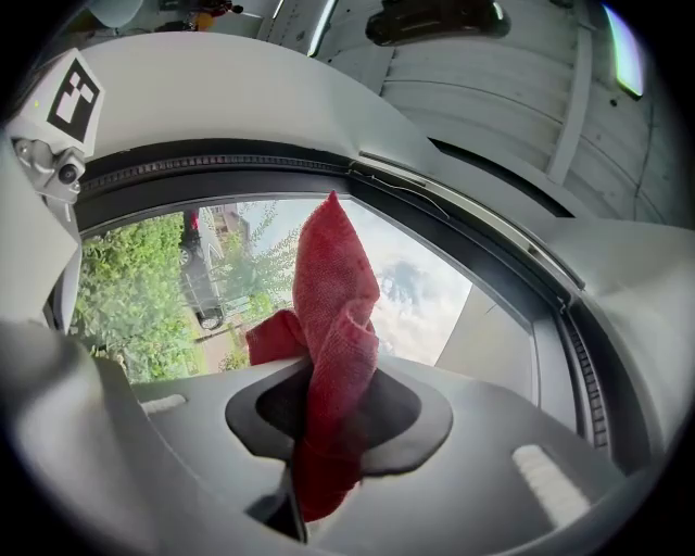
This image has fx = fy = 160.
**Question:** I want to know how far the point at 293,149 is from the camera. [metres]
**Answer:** 0.357 metres.

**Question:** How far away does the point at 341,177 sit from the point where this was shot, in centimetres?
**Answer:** 47.6 centimetres.

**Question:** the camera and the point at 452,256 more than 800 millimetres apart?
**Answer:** No.

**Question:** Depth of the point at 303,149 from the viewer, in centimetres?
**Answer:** 37.6 centimetres.

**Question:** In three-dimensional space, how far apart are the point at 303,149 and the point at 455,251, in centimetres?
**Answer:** 47.5 centimetres.

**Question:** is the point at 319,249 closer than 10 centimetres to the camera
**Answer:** Yes.

